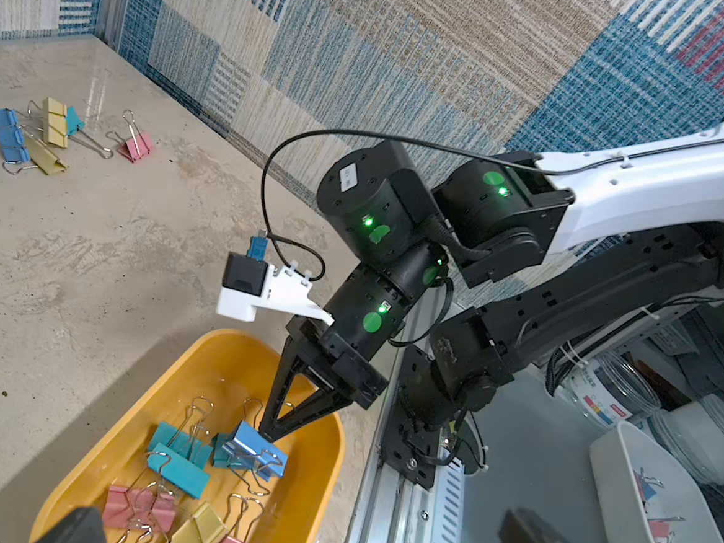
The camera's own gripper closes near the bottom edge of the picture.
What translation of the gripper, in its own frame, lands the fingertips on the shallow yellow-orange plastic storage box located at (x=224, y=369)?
8.3 cm left, 16.8 cm down, 28.0 cm forward
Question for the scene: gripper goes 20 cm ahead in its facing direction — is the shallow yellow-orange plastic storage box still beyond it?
yes
